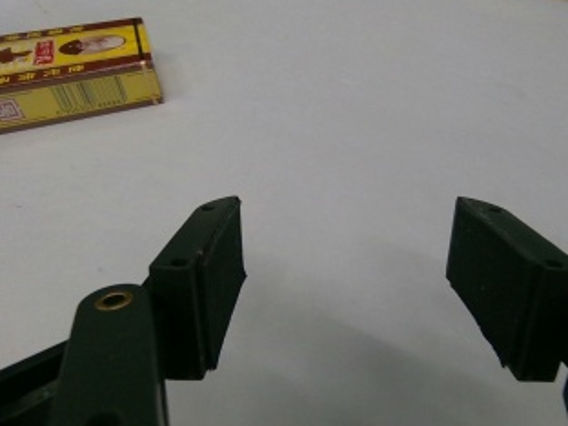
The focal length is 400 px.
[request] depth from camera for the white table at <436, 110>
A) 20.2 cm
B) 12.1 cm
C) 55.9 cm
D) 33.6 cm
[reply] A
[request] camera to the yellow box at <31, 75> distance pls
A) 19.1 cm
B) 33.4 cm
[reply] A
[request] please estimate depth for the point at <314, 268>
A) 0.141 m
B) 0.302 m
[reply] A
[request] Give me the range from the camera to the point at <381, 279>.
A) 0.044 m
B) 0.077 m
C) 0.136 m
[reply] C
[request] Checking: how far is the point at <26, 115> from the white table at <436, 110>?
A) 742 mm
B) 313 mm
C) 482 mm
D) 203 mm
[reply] D
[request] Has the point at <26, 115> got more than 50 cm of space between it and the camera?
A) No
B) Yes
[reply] A
